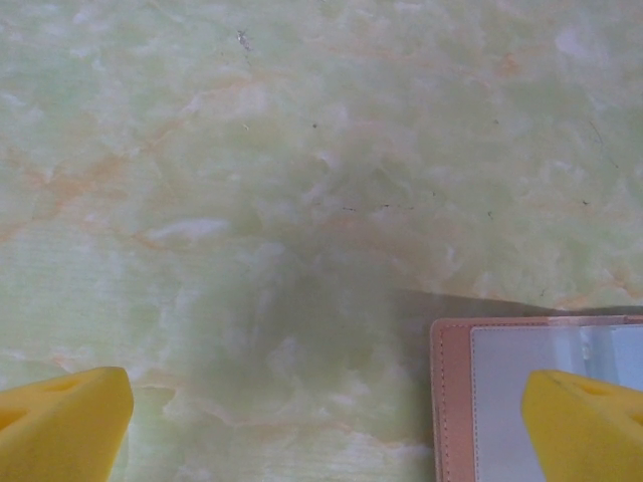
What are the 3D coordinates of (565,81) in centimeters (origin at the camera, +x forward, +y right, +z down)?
(20.5, 12.8, -8.3)

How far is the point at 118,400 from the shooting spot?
0.291 feet

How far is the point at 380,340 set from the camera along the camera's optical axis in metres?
0.162

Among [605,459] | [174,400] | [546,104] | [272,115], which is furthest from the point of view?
[546,104]

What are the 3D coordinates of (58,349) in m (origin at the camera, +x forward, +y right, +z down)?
(0.140, -0.094, 0.039)

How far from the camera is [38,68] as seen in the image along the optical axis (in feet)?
0.518

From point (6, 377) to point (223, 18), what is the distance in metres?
0.167

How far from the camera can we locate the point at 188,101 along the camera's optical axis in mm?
167

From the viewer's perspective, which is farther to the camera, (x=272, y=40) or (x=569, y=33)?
(x=569, y=33)

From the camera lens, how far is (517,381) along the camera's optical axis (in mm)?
163

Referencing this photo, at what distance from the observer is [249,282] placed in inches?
6.18

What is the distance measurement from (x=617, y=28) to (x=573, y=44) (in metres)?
0.033

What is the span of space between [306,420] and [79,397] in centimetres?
9.4

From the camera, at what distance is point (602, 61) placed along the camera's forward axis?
212 millimetres

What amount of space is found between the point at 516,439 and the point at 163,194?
0.174m

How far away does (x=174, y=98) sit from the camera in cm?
16.6

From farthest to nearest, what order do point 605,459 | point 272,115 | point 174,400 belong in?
point 272,115, point 174,400, point 605,459

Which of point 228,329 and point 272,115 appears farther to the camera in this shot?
point 272,115

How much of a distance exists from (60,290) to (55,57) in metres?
0.096

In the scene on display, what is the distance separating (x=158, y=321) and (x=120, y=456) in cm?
4.8

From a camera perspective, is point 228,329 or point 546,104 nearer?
point 228,329

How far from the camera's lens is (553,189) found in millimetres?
191

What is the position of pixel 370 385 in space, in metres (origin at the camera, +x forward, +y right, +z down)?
(0.158, 0.020, 0.058)
